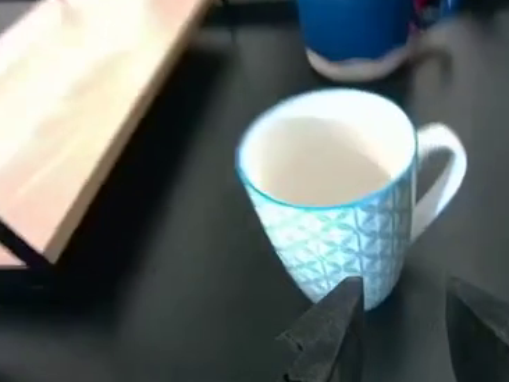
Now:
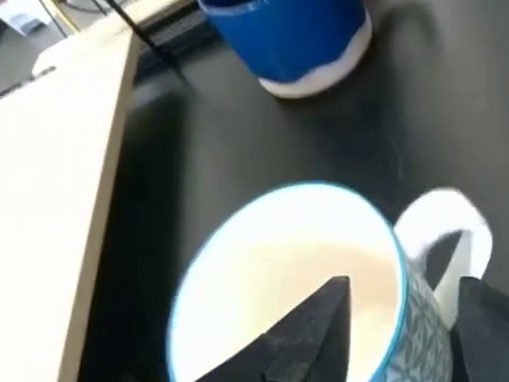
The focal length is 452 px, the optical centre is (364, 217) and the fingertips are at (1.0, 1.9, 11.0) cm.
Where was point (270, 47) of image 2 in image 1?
[332, 28]
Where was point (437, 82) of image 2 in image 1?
[442, 107]
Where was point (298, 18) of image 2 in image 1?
[362, 17]
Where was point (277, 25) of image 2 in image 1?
[345, 16]
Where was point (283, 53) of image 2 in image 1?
[339, 36]
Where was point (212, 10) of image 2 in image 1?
out of view
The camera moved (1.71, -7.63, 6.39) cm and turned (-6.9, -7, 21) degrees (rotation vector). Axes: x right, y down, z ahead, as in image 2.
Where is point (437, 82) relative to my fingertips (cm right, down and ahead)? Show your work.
Same point in image 1: (442, 107)
Lens distortion: small
With the camera's turn undone = (442, 107) rotated by (6.9, 7, -21) degrees = (445, 12)
Shift in y = 12 - 82 = -70 px
Pixels from centre = 12 - 217 = -205 px
Depth = (focal length * move down - pixels from centre * move ahead) / shift = (452 * (-7.63) - (-205) * 6.39) / (-70) = (-3448.76 - (-1309.95)) / (-70) = -2138.81 / (-70) = 30.6 cm
Right of the camera = (x - centre x) * depth / focal length = (437 - 364) * 30.6 / 452 = 4.9 cm
Down from the camera = (y - centre y) * depth / focal length = (82 - 217) * 30.6 / 452 = -9.1 cm
Offset = (right, down, depth) - fingertips = (4.9, -9.1, 30.6) - (1.0, 1.9, 11.0) = (3.9, -11.0, 19.6) cm
Between the fingers? no
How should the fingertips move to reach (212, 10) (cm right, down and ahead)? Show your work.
Same point in image 1: out of view, so can't triangulate
Depth ≈ 29.8 cm
Right of the camera ≈ -10.1 cm
Down from the camera ≈ -13.8 cm
Offset = (right, down, depth) - fingertips = (-10.1, -13.8, 29.8) - (1.0, 1.9, 11.0) = (-11.1, -15.7, 18.8) cm
Between the fingers? no
